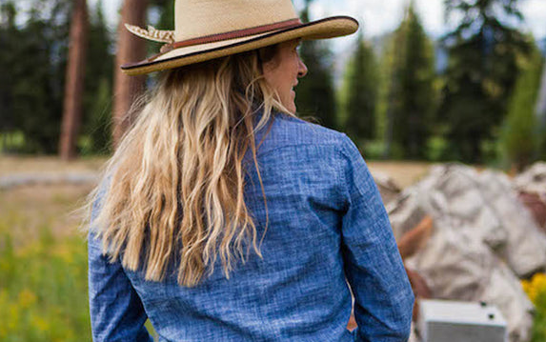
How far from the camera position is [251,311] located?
6.35 feet

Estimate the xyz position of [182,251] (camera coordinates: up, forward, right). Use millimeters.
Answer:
(-183, 1929, -202)

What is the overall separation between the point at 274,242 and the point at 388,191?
3.41 metres

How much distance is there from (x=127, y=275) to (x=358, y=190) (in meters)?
0.64

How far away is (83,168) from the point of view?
979 inches

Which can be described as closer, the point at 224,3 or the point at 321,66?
the point at 224,3

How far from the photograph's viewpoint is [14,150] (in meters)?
51.6

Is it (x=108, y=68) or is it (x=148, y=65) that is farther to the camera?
(x=108, y=68)

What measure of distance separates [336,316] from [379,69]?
74878 mm

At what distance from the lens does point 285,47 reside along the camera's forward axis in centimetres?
214

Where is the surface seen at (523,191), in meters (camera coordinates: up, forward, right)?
(-0.20, 8.07, 2.46)

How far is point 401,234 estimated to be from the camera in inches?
184

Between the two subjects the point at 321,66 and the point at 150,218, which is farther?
the point at 321,66

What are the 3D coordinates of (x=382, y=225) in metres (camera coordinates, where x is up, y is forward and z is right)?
(-0.13, 2.01, 0.26)

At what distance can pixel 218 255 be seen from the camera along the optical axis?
190 cm

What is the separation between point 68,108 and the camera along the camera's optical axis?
28.9 metres

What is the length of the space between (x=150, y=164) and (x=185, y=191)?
0.11m

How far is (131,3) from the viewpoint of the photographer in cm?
1647

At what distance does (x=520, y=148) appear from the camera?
2188 centimetres

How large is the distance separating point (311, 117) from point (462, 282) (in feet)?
8.73

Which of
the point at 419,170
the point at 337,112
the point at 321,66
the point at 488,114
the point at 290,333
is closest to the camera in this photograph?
the point at 290,333

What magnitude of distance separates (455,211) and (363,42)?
193 feet

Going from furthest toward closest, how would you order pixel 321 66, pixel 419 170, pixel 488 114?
pixel 321 66
pixel 488 114
pixel 419 170
